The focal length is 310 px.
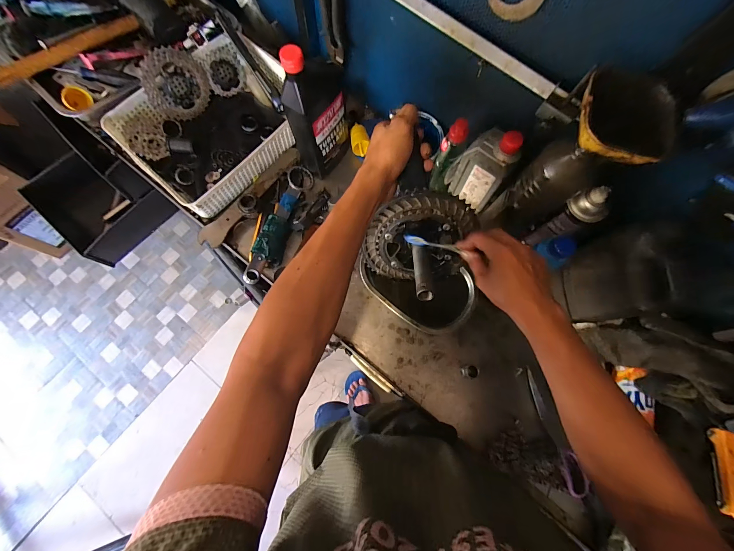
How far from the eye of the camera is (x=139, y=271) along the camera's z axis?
1.443m

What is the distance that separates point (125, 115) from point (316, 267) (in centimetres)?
56.3

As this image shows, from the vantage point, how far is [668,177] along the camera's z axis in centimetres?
40.5

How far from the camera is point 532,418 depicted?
0.522 meters

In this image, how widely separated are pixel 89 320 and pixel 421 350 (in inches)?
62.96

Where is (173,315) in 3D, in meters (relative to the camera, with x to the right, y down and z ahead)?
(-0.875, 0.178, 1.393)

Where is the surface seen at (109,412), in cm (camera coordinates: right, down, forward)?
(-107.7, 57.0, 128.7)

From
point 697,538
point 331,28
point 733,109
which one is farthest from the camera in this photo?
point 331,28

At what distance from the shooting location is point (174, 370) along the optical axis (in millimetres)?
1343

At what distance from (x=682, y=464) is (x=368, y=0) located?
2.801 feet

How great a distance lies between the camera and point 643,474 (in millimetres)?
301

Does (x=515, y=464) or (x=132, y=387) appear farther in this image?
(x=132, y=387)

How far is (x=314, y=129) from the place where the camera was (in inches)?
20.10

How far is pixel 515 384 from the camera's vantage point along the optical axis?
0.545 m

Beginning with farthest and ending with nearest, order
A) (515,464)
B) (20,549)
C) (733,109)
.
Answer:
(20,549)
(515,464)
(733,109)

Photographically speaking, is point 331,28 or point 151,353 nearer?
point 331,28

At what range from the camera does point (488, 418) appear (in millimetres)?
527

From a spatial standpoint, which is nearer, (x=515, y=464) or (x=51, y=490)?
(x=515, y=464)

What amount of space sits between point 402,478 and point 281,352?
18.2 centimetres

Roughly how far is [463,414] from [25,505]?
173.8 centimetres

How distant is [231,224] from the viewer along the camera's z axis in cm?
60.0

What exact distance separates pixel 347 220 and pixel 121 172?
2.889 ft

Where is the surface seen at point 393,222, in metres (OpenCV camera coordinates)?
(0.041, -0.081, 0.472)
